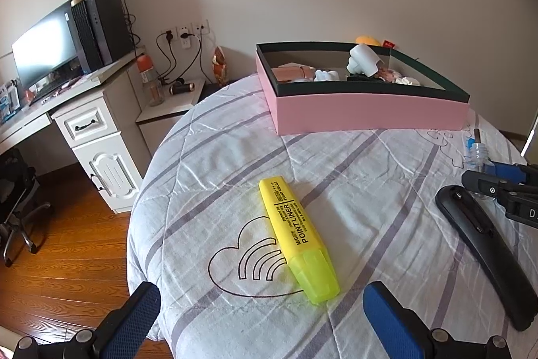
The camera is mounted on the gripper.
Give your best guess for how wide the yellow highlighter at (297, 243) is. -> ~2.7 cm
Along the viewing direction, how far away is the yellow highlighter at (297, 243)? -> ~14.7 cm
